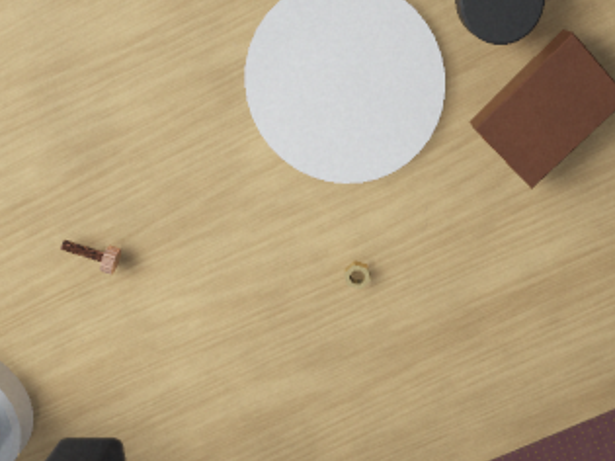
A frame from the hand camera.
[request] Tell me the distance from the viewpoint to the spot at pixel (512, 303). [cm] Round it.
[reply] About 40 cm.
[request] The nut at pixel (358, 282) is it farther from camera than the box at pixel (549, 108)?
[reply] Yes.
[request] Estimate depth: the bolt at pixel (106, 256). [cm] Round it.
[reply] I'd say 40 cm.
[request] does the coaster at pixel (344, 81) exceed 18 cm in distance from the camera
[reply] Yes.
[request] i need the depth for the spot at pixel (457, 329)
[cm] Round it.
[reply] The depth is 41 cm.
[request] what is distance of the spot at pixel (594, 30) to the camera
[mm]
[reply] 354 mm or so.
